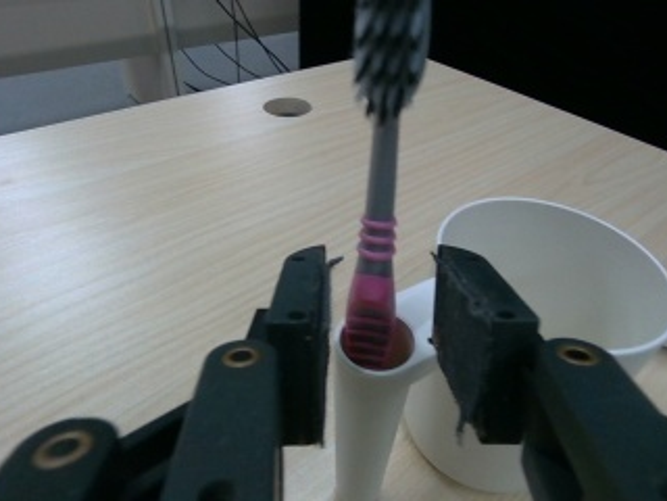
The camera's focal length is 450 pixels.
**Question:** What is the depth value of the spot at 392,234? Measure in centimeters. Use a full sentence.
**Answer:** The range from the camera to the spot at 392,234 is 8.6 centimeters.

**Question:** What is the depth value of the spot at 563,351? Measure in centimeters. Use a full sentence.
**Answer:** The range from the camera to the spot at 563,351 is 6.8 centimeters.

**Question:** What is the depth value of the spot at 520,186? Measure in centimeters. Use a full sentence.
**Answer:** The range from the camera to the spot at 520,186 is 36.9 centimeters.

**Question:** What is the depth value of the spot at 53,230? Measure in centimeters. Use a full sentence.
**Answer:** The range from the camera to the spot at 53,230 is 29.8 centimeters.

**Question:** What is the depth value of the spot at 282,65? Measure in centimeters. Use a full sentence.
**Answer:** The range from the camera to the spot at 282,65 is 185.3 centimeters.

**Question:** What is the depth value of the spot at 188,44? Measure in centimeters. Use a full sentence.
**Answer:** The range from the camera to the spot at 188,44 is 155.2 centimeters.

